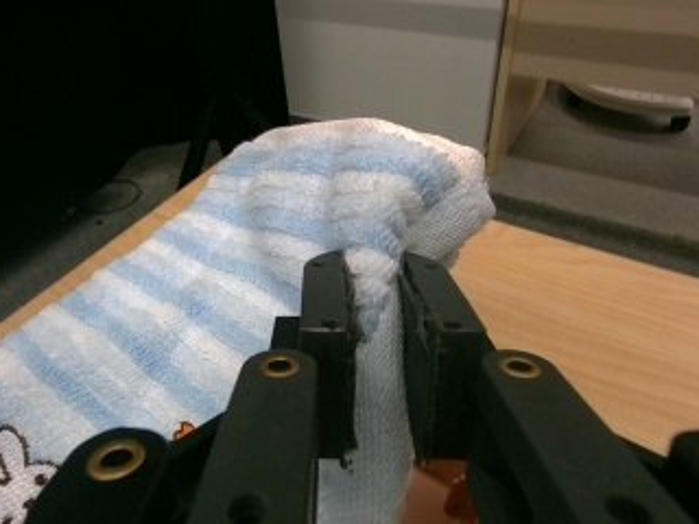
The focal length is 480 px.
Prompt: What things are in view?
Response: A blue and white striped towel held by a black gripper, a wooden table, a grey floor, and part of a white wheeled base in the background.

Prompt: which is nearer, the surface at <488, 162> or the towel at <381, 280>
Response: The towel at <381, 280>

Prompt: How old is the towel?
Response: Can't tell from the photo.

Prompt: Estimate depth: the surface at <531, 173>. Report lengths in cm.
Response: About 144.0 centimetres

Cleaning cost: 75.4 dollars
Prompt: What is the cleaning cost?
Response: The cleaning cost is 75.4 dollars.

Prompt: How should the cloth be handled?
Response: Grip it firmly and lift it slowly.

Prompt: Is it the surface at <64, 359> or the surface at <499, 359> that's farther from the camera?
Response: The surface at <64, 359>

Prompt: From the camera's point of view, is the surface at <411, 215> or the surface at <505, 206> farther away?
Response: The surface at <505, 206>

